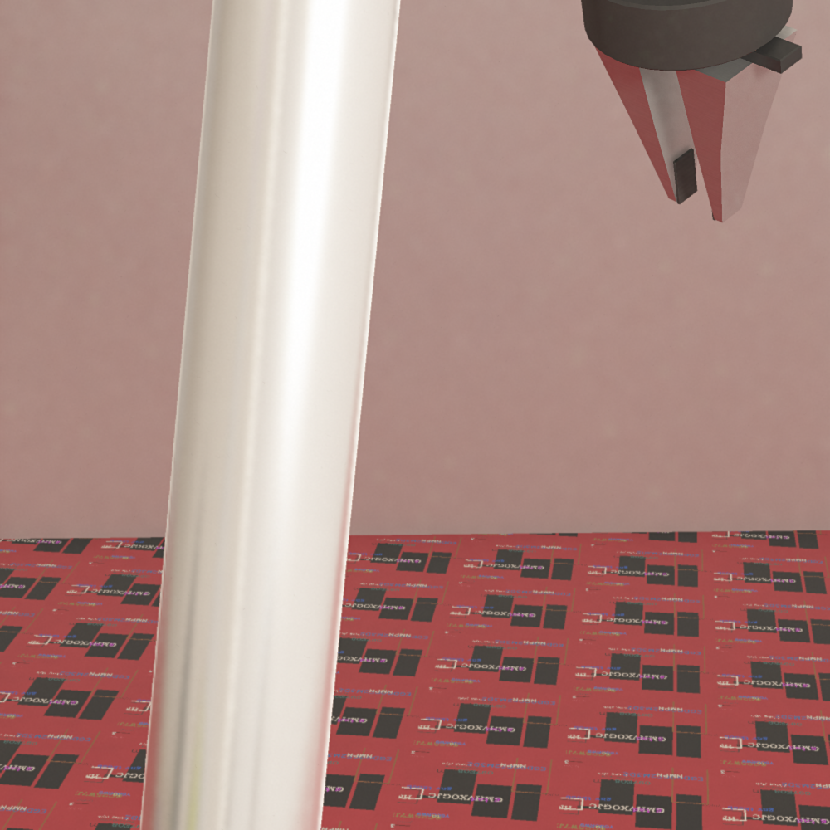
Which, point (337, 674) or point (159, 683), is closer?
point (159, 683)

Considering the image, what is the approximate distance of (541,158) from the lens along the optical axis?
346.0cm

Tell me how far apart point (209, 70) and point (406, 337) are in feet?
10.090

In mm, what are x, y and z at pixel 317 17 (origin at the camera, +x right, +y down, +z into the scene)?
(-21, -87, 449)

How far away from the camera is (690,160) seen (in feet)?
2.647

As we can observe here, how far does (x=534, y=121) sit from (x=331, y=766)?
120.9cm

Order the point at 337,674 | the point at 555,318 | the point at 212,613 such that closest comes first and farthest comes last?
1. the point at 212,613
2. the point at 337,674
3. the point at 555,318

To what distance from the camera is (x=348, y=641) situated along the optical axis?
10.469 feet

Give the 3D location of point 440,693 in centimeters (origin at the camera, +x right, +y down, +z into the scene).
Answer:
(3.7, 40.7, 301.1)

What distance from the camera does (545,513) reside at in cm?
364.7

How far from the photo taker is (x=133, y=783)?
2734 millimetres

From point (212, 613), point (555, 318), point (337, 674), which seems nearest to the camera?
point (212, 613)

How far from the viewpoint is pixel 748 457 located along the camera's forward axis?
3.636m

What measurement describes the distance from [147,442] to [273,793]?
3133mm

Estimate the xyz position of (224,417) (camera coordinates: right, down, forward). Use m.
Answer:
(-0.042, 0.000, 0.459)

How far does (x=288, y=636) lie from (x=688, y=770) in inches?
94.11

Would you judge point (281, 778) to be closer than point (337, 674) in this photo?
Yes

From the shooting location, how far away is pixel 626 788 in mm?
2730

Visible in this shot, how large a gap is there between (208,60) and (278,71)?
25mm

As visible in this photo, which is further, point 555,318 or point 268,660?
point 555,318

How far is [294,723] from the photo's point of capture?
1.535ft

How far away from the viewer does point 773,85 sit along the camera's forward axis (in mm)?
760

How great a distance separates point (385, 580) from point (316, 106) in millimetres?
3002
